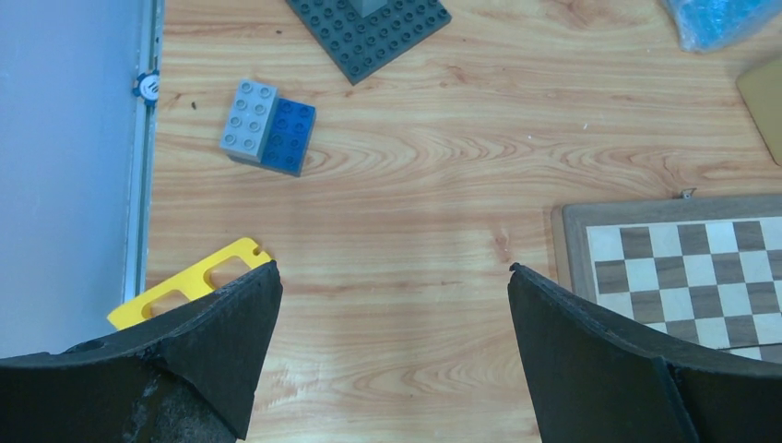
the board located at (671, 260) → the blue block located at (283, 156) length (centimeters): 37.5
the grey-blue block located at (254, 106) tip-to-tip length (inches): 2.6
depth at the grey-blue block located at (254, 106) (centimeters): 33.5
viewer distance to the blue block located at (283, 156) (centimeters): 35.3
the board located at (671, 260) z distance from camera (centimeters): 37.6
